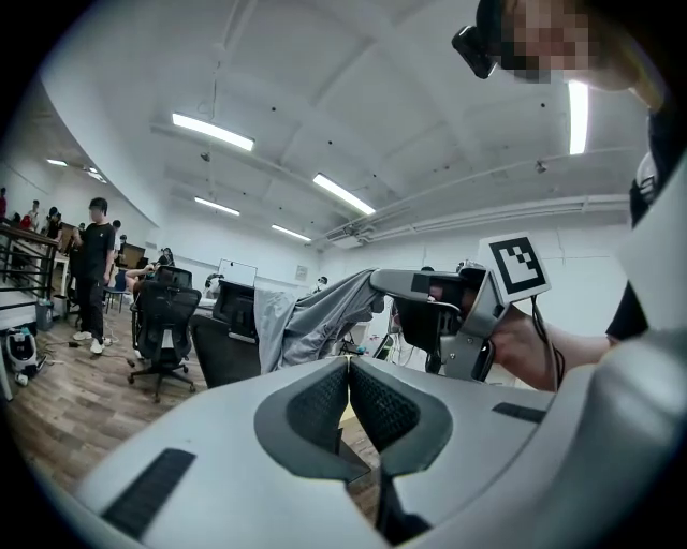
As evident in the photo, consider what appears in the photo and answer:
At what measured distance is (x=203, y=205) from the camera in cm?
387.6

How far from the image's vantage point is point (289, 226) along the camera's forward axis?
16.417ft

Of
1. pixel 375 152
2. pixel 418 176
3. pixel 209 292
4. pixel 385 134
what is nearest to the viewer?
pixel 385 134

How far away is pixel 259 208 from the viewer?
4378 millimetres

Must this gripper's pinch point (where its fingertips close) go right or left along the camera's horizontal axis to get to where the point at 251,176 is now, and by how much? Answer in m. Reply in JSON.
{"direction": "left", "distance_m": 2.258}

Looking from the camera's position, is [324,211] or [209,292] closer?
[209,292]

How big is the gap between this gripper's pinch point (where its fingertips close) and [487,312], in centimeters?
12.2

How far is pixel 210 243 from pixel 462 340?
594.3cm

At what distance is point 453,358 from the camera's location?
0.439 ft

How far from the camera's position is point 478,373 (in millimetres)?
127

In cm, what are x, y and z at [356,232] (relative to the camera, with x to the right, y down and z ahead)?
(34.3, -121.6, 434.8)

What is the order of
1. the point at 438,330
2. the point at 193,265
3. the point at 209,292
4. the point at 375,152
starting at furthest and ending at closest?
the point at 193,265, the point at 209,292, the point at 375,152, the point at 438,330

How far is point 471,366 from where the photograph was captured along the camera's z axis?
0.122 m

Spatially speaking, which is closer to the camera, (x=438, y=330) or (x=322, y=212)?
(x=438, y=330)

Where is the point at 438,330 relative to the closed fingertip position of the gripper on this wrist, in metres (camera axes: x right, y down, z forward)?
(0.103, 0.011, 0.061)

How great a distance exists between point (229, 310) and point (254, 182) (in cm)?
427.9

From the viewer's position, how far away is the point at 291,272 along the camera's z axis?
5.689 m

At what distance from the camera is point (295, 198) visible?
402.2cm

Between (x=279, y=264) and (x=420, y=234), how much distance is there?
452.8cm

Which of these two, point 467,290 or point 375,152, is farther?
point 375,152

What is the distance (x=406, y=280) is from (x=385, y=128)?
309.1 cm

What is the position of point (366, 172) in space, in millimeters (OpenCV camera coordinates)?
(464, -2190, 3037)

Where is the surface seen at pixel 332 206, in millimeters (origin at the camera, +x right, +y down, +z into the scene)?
(-307, -1765, 3881)

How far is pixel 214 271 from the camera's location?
4.293m

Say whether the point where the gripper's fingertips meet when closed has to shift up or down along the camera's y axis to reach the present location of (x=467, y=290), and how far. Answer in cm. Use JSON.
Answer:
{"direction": "up", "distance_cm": 3.9}

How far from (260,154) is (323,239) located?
10.457 ft

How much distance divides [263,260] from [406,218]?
456.8 centimetres
